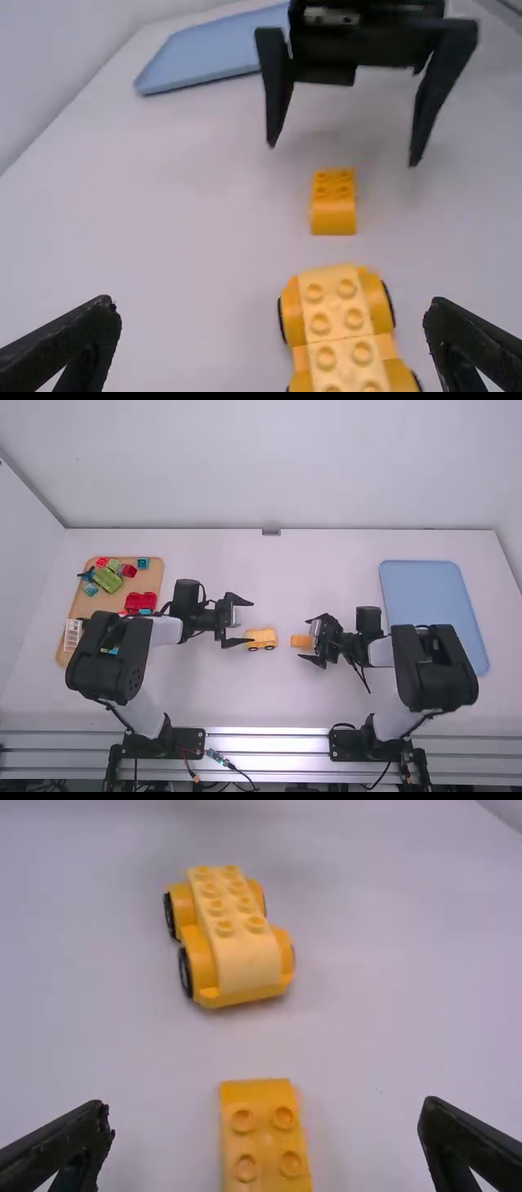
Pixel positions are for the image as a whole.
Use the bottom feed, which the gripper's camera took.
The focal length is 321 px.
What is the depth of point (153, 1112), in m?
0.15
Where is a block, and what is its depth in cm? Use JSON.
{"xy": [265, 1146], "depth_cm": 12.2}
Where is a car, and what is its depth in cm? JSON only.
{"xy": [239, 955], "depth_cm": 16.1}
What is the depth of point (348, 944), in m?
0.24
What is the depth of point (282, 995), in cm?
19.9
